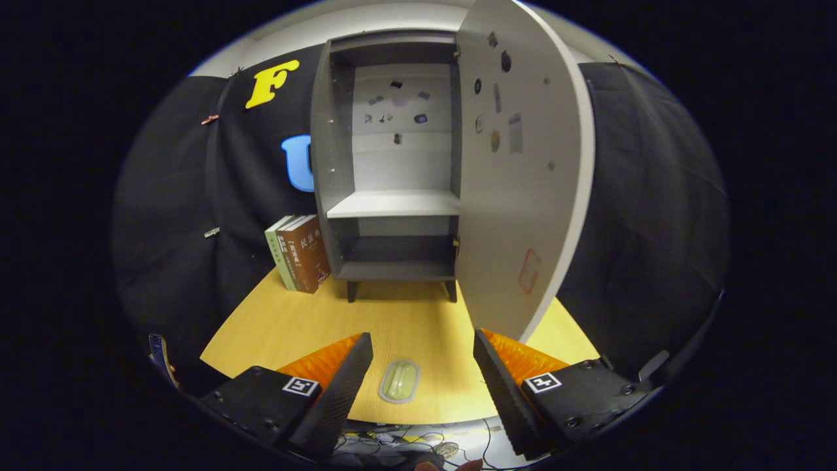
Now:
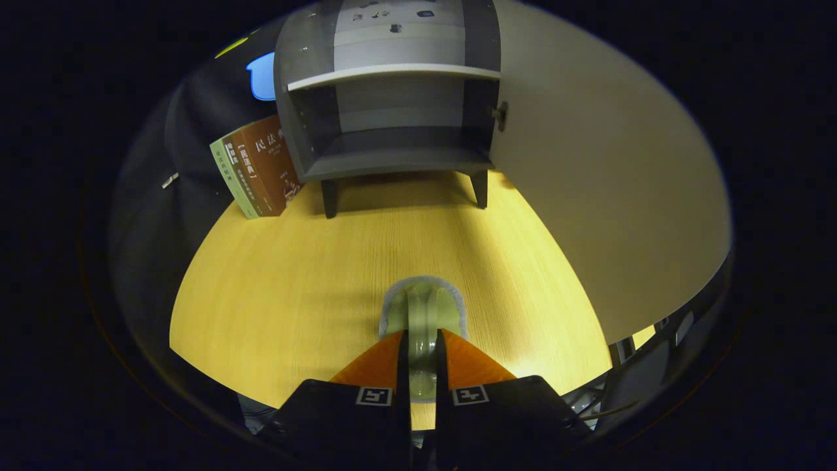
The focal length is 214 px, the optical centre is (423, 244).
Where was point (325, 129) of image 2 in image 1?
[350, 238]
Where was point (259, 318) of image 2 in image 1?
[298, 358]
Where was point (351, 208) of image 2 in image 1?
[366, 296]
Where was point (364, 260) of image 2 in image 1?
[371, 333]
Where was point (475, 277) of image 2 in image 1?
[438, 348]
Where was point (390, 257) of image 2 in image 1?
[387, 333]
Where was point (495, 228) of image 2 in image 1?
[458, 320]
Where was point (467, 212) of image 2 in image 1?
[442, 306]
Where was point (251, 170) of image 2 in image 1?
[297, 260]
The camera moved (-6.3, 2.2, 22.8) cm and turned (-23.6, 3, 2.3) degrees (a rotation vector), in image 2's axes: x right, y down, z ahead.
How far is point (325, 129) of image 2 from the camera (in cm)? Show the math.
Match in image 1: (350, 238)
Lens distortion: too large to triangulate
Depth: about 40.0 cm
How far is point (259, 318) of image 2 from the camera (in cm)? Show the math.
Match in image 1: (298, 358)
Lens distortion: too large to triangulate
Depth: about 25.2 cm
